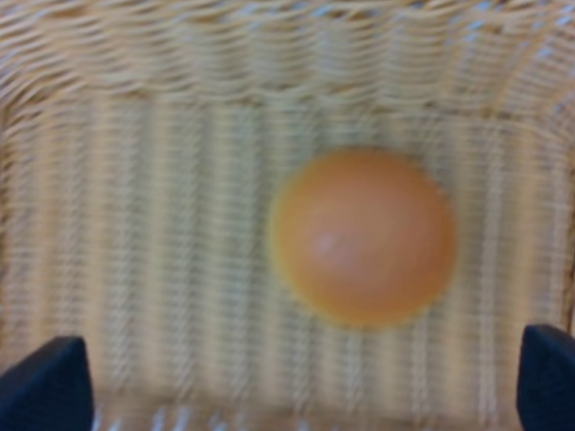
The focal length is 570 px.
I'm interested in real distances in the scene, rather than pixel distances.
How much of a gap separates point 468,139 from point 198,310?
0.423 ft

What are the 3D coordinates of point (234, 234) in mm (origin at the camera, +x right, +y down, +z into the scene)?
(-21, 8, 230)

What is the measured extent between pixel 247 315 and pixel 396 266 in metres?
0.072

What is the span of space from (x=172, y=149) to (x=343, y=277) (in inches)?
3.67

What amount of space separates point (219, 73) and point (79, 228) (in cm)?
8.6

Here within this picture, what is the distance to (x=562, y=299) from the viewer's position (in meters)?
0.223

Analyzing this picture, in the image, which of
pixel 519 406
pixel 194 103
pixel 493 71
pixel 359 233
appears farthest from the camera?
pixel 194 103

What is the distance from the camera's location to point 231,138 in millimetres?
231

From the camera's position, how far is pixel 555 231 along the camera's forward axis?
226 millimetres

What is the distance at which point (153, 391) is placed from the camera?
23.2cm

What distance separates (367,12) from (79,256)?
0.148m

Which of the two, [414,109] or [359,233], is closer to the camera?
[359,233]

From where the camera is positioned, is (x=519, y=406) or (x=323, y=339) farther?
(x=323, y=339)

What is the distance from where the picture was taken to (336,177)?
0.602 feet

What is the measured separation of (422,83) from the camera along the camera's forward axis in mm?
218

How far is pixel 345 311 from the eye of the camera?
19.2 cm

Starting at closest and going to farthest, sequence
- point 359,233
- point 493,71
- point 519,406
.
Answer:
point 519,406, point 359,233, point 493,71

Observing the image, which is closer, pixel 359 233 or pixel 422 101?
pixel 359 233

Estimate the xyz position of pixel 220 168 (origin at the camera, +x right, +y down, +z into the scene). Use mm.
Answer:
(-27, -19, 230)

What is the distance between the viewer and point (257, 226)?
0.230 m

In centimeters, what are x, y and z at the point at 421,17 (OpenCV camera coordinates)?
(4.3, -6.4, 18.4)

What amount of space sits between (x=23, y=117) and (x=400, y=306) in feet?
0.562

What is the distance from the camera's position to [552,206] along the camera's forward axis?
0.741 ft
